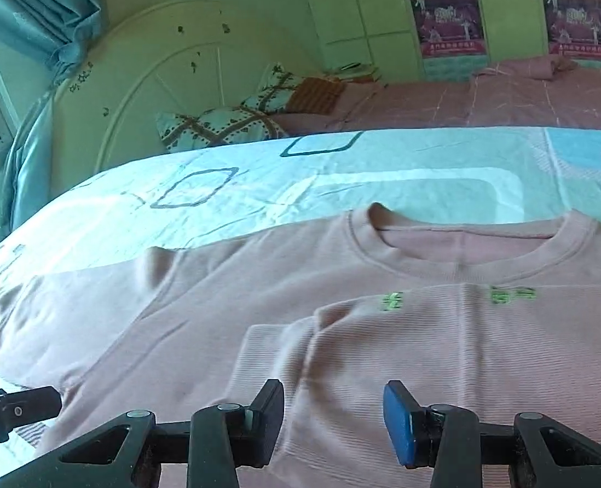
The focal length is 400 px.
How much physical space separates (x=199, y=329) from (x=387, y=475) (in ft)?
0.598

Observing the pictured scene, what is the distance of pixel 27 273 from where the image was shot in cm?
51.4

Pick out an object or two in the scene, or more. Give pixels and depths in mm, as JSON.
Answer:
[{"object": "green embroidery", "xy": [510, 294], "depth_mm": 227}, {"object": "neckline", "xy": [478, 236], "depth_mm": 291}, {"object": "headboard", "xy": [159, 88], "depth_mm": 1296}]

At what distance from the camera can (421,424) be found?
88 mm

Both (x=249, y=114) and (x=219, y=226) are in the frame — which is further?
(x=249, y=114)

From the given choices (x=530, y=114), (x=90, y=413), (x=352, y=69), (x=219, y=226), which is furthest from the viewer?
(x=352, y=69)

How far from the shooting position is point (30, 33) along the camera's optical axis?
2.745 ft

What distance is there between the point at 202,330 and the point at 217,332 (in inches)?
0.59

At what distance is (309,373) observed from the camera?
224mm

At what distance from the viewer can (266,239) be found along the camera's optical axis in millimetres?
377

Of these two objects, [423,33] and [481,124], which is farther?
[423,33]

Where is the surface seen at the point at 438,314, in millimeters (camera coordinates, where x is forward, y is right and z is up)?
(231, 82, -41)

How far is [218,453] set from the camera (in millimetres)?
71

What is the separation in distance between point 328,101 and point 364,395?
1.678 meters

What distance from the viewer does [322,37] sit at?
2.357 m

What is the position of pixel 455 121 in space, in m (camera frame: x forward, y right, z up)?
(1.263, 0.508, 0.421)

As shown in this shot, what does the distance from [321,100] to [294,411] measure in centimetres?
166.6

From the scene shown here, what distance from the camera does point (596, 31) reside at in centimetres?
158.4
